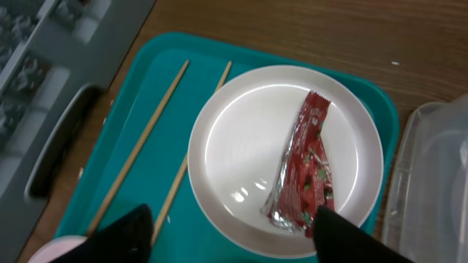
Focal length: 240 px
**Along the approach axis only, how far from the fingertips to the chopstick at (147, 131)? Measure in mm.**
About 182 mm, forward only.

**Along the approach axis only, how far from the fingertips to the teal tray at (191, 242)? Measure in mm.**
About 106 mm, forward only.

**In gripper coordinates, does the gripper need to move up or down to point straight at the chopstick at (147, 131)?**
In the gripper frame, the vertical direction toward the chopstick at (147, 131) is down.

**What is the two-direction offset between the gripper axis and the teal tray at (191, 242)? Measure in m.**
The sideways and vertical offset from the gripper's axis to the teal tray at (191, 242) is 0.044 m left and 0.140 m down.

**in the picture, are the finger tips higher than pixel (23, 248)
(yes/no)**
Yes.

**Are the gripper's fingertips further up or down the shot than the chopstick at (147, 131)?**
In the shot, the gripper's fingertips appear further down.

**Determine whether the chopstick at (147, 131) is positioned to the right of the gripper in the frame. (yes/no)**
No.

